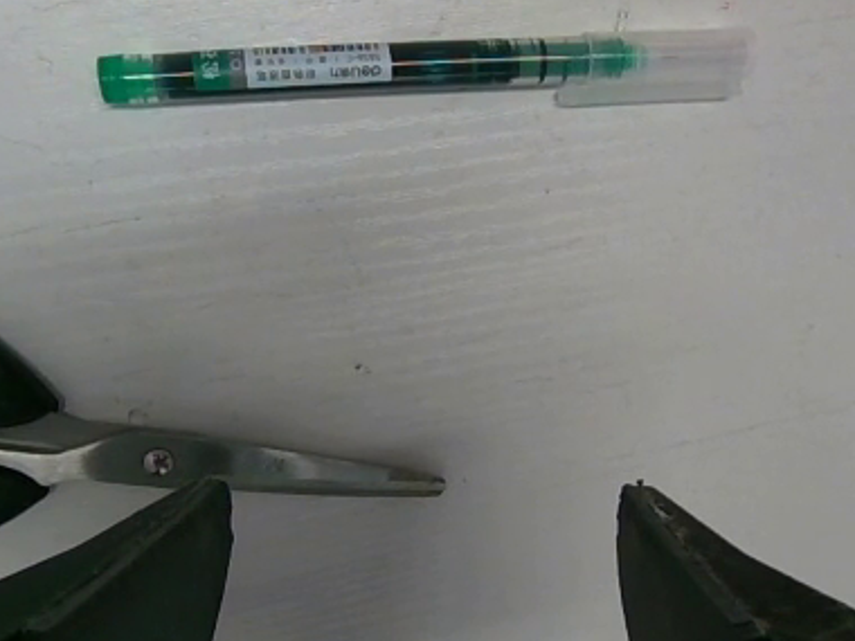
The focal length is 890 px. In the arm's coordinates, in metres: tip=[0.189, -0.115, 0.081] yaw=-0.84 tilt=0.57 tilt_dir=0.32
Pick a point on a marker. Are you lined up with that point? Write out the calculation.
Marker: pixel (599, 68)
Where the gripper would land: (357, 369)
Gap right in the image ≈ 0.055 m
Gap up in the image ≈ 0.069 m
Image right, in the arm's axes = (cos(yaw), sin(yaw)) = (cos(-0.84), sin(-0.84)) = (0.667, -0.745)
Image up, in the arm's axes = (-sin(yaw), cos(yaw)) = (0.745, 0.667)
Move = gap right × image right + gap up × image up = 0.055 × (0.667, -0.745) + 0.069 × (0.745, 0.667) = (0.088, 0.005) m
Goal = tip + move = (0.189, -0.115) + (0.088, 0.005) = (0.277, -0.110) m
Length of the move = √(0.088² + 0.005²) = 0.088 m
Lined up (within 0.02 m)? 0.088 ≥ 0.02, so no
